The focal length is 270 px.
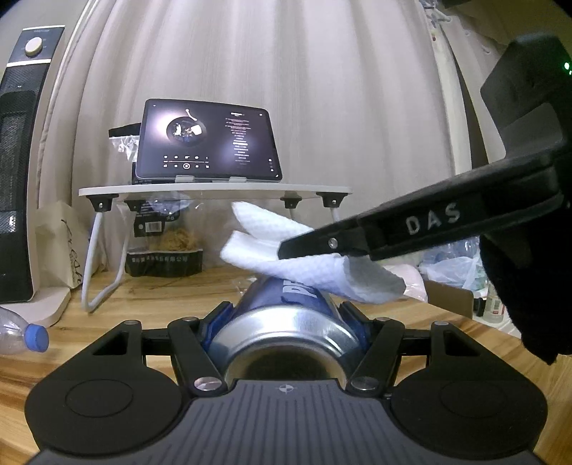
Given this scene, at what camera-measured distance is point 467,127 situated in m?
1.041

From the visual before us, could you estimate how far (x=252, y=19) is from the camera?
650mm

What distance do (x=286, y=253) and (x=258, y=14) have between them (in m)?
0.927

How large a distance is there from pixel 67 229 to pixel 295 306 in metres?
0.594

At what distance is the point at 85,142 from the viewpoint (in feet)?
1.829

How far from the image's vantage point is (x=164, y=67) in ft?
1.972

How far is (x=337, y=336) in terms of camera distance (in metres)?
0.092

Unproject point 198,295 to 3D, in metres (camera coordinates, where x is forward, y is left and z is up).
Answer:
(0.502, 0.172, -0.104)

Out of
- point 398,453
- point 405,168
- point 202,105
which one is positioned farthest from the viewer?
point 405,168

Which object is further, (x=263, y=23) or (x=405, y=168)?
(x=405, y=168)

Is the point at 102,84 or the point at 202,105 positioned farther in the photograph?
the point at 102,84

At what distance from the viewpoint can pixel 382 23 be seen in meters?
0.790

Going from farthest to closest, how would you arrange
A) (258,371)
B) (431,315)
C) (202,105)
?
(202,105) → (431,315) → (258,371)

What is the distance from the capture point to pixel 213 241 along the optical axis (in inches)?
29.31

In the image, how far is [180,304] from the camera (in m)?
0.443

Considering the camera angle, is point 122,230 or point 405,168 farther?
point 405,168

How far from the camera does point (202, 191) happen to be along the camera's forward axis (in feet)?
1.246

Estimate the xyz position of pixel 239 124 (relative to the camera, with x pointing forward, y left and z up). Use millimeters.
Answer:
(447, 83, 214)

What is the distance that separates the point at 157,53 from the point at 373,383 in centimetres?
90.2

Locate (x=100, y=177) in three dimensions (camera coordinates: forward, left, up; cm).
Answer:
(59.6, 51.1, 18.1)

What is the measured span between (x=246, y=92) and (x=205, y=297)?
57.5cm

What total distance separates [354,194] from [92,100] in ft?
2.809

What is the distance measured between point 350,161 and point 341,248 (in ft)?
2.440
